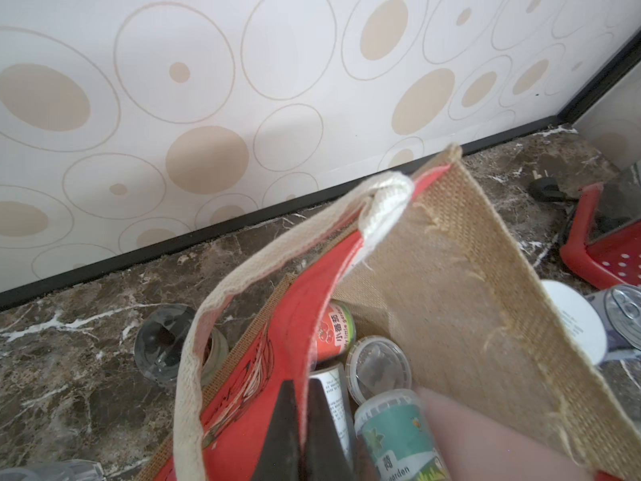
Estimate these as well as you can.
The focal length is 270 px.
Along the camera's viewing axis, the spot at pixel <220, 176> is 0.366 m out.
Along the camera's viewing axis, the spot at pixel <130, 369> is 0.309 m out.
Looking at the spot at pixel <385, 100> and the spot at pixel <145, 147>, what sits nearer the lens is the spot at pixel <145, 147>.
